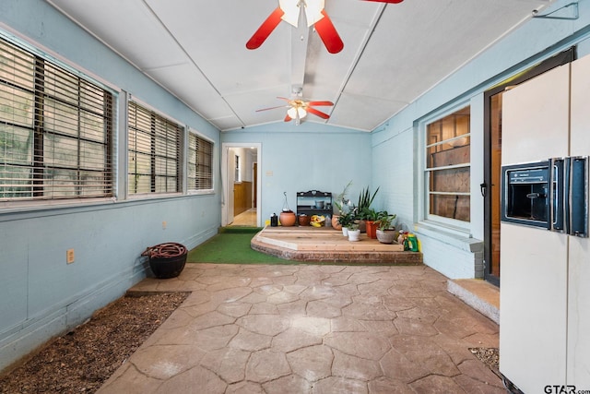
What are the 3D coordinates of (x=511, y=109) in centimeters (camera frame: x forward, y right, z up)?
(137, 120, 49)

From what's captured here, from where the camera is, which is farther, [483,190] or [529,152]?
[483,190]

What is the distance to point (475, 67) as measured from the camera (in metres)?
2.61

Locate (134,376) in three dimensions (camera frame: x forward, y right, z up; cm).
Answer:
(148, -96, -108)

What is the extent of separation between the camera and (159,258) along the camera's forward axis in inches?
115

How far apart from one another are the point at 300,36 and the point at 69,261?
2.91 m

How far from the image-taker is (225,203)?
5938 mm

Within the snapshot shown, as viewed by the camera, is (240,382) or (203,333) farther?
(203,333)

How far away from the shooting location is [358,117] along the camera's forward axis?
508cm

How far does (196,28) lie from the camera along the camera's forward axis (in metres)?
2.29

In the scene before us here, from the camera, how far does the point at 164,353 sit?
1.68 meters

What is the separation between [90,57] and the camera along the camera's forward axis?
7.23 feet

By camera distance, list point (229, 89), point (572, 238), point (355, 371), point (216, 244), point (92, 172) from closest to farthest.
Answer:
point (572, 238) → point (355, 371) → point (92, 172) → point (229, 89) → point (216, 244)

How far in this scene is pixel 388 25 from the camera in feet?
7.50

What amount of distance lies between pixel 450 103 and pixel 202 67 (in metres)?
3.15

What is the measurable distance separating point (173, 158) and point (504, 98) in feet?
13.2

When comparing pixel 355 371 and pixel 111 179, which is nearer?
pixel 355 371

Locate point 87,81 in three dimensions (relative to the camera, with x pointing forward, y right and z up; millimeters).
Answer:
(2234, -1883, 1044)

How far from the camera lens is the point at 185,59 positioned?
9.11ft

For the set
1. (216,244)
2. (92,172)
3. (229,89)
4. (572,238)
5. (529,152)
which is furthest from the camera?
(216,244)

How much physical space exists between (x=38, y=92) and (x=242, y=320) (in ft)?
7.67

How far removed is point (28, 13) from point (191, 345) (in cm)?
255

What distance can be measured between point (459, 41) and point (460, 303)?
8.32ft
